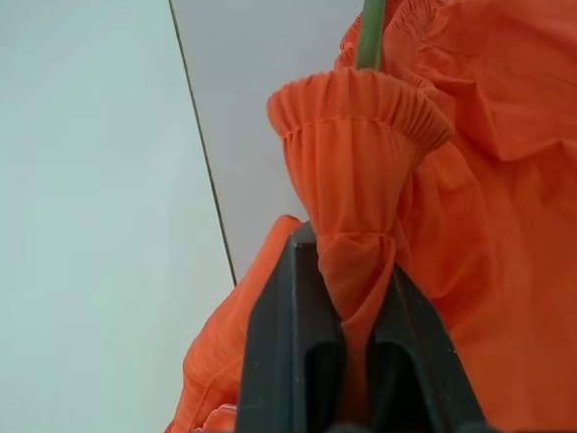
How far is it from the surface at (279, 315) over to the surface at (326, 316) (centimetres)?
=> Approx. 0.8 cm.
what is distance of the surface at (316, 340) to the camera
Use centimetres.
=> Approx. 5.8 cm.
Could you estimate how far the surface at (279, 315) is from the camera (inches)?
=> Approx. 2.5 in.
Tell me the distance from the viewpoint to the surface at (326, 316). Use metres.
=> Approx. 0.061 m.
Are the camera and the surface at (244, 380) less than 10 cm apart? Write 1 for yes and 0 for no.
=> 1
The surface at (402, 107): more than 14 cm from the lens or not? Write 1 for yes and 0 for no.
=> 0
